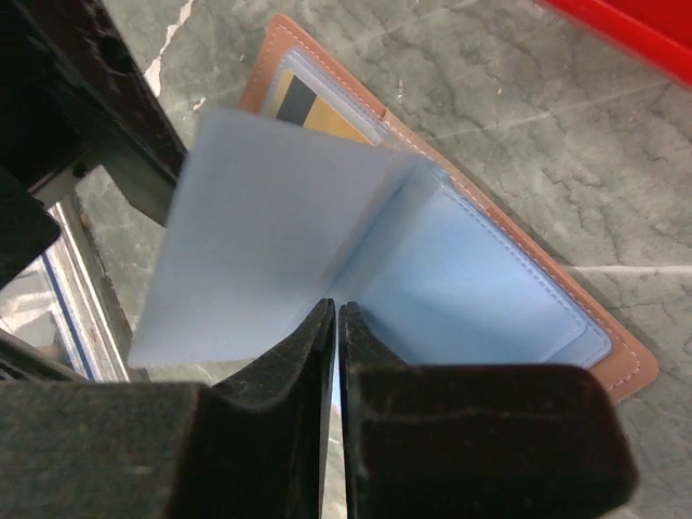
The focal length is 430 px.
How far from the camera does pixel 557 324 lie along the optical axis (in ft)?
0.371

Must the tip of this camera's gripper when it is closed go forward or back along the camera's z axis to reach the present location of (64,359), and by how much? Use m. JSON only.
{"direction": "forward", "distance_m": 0.215}

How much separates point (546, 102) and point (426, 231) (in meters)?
0.048

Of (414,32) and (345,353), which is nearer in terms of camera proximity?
(345,353)

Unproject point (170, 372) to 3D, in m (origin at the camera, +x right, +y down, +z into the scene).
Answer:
(-0.113, 0.071, 0.260)

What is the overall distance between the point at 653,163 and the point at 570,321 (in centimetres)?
4.3

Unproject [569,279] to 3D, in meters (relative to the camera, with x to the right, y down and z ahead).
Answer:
(0.057, 0.006, 0.113)

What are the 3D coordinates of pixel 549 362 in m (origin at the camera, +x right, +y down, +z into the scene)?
(0.054, 0.029, 0.116)

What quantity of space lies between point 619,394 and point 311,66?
0.138 m

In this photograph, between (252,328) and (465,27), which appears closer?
(465,27)

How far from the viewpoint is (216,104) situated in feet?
0.614

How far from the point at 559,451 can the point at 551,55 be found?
0.343ft

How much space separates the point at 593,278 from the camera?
0.110m

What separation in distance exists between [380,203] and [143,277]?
0.602ft

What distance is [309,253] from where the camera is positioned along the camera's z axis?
0.144m

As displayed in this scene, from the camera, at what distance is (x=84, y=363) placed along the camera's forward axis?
0.341 meters

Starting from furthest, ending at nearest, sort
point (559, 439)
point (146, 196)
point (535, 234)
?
point (146, 196)
point (535, 234)
point (559, 439)

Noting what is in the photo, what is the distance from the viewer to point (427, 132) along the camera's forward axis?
0.424 feet

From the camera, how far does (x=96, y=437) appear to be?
1.23 inches

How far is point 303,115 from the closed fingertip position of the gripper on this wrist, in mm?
69

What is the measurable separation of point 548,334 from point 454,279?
0.030 m

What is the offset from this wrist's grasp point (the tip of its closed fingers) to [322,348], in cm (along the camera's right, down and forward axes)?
(-0.4, 0.5, -4.8)

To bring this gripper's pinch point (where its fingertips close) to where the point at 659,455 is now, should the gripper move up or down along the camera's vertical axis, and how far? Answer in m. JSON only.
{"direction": "down", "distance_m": 0.035}

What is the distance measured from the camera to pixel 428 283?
0.133 meters

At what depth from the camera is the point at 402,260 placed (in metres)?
0.138

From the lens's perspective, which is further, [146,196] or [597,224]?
[146,196]

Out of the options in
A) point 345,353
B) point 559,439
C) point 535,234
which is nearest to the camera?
point 559,439
